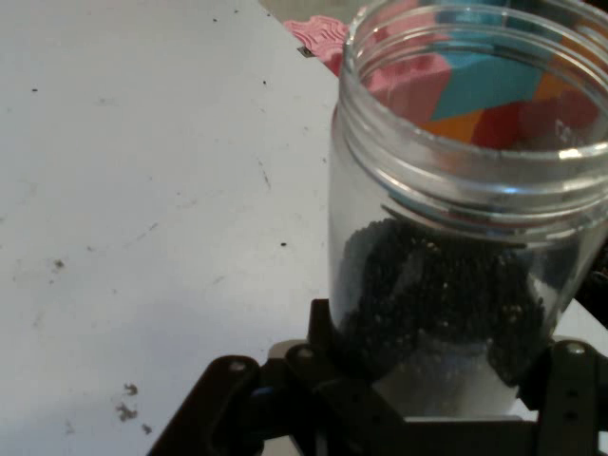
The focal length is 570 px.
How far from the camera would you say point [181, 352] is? 274 millimeters or so.
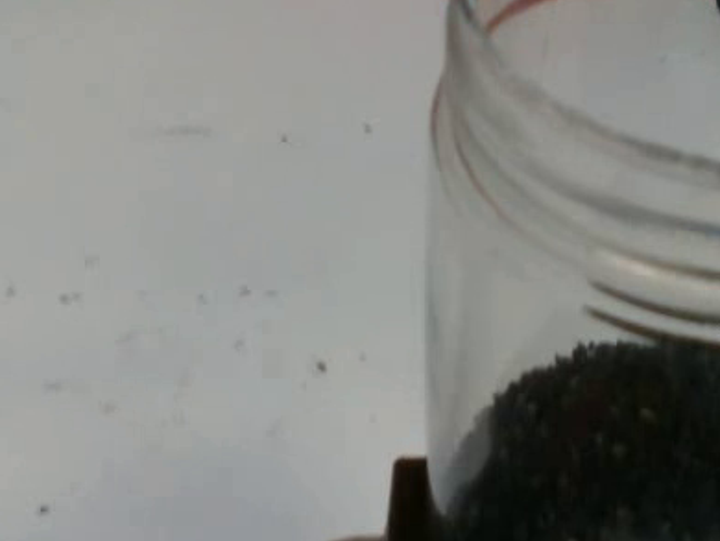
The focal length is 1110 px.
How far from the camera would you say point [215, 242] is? 500 millimeters or so.
